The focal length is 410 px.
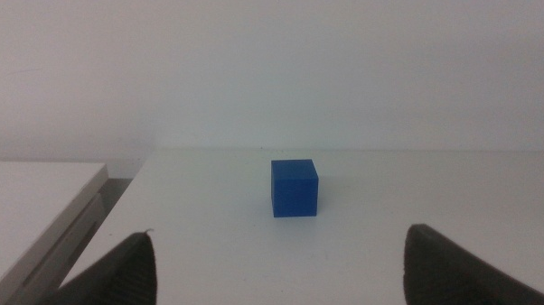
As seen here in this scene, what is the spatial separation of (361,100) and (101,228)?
0.389 metres

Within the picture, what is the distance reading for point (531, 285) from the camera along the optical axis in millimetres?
375

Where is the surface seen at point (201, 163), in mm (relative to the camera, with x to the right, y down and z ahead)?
(-101, 16, 591)

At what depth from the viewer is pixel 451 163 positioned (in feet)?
1.952

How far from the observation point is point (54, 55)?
57.8 cm

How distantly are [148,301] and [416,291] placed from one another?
2.87 inches

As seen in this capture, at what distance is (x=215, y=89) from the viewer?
1.961 feet

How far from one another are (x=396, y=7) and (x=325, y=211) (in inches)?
11.34

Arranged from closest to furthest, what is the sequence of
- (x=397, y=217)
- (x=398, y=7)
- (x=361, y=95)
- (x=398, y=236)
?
(x=398, y=236) → (x=397, y=217) → (x=398, y=7) → (x=361, y=95)

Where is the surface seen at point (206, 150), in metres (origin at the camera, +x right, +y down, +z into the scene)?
(-0.102, -0.003, 0.632)

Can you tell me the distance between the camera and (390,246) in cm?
42.4

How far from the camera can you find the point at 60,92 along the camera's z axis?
1.973 ft

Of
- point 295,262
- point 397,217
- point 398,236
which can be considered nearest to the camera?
point 295,262

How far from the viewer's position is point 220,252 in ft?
1.357

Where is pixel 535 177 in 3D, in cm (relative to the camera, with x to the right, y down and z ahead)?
(35.4, 3.4, 55.8)

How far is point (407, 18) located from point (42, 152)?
1.896ft

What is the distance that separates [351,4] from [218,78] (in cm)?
20.7

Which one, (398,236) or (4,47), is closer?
(398,236)

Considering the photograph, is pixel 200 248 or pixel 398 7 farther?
pixel 398 7

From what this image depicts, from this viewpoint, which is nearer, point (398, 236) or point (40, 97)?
point (398, 236)

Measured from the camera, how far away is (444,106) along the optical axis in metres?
0.606

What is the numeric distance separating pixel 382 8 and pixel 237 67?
0.211 m

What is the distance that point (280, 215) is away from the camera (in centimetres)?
46.4
